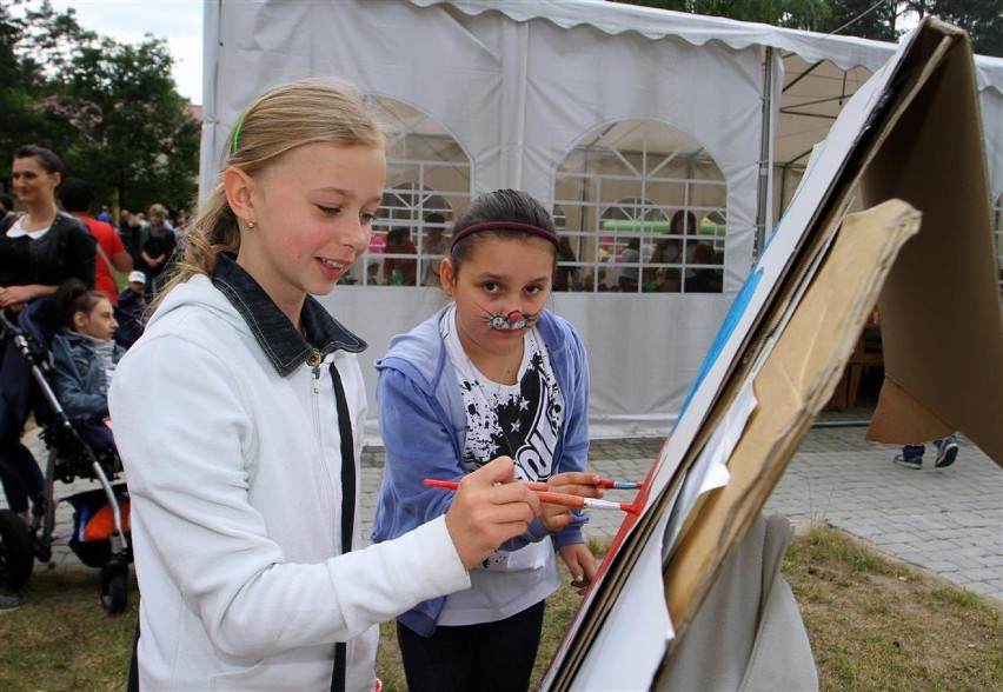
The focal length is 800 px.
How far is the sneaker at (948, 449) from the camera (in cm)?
630.9
